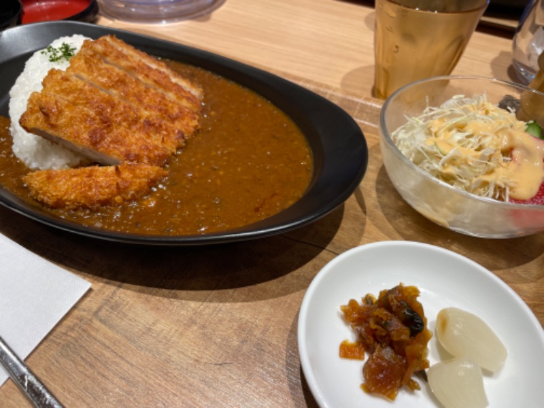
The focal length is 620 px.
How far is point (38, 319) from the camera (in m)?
0.333
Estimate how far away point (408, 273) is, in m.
0.357
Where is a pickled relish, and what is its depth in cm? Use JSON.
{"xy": [388, 339], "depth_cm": 31.4}
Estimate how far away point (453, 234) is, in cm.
39.6
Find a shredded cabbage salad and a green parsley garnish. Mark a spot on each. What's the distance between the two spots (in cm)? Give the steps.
Shredded cabbage salad: pixel (462, 144), depth ≈ 39.2 cm
Green parsley garnish: pixel (60, 52), depth ≈ 47.3 cm
Gap in the image plane ≈ 29.3 cm
Depth gap = 47.3 − 39.2 = 8.1 cm
Distance = √(gap in the image plane² + depth gap²) = √(29.3² + 8.1²) = 30.4 cm
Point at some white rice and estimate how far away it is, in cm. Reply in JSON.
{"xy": [18, 107], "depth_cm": 44.0}
